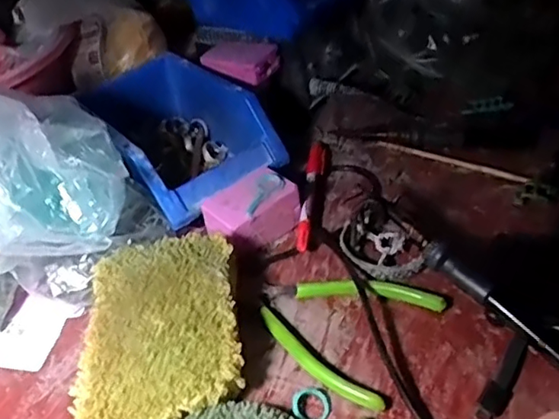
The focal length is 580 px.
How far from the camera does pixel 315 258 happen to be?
1.478 feet

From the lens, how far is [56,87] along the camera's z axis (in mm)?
602

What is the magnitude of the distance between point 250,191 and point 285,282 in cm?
8.3

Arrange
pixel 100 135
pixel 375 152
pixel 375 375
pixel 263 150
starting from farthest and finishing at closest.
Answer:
pixel 375 152
pixel 263 150
pixel 100 135
pixel 375 375

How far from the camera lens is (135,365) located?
1.130 ft

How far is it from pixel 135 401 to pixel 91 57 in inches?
15.61

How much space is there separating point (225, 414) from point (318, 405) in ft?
0.19

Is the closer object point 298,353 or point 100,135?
point 298,353

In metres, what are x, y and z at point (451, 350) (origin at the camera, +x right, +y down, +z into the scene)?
(0.111, 0.090, 0.373)

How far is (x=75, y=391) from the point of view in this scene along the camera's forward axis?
0.34 meters

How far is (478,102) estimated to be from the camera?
1.909 ft

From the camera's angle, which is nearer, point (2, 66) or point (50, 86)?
point (2, 66)

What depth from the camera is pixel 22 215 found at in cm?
37.0

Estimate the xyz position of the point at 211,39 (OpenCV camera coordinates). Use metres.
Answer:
(-0.073, -0.183, 0.624)

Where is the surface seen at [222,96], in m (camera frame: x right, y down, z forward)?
(-0.053, -0.104, 0.533)

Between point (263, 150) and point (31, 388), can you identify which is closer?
point (31, 388)

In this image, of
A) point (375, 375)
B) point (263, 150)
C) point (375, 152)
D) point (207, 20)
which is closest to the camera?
point (375, 375)

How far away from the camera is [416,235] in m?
0.41

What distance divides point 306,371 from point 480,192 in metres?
0.23

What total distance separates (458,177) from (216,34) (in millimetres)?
292

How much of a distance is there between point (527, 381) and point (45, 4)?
22.73 inches

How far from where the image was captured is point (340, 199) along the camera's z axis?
1.667 ft

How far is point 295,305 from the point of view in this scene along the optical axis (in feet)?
1.36
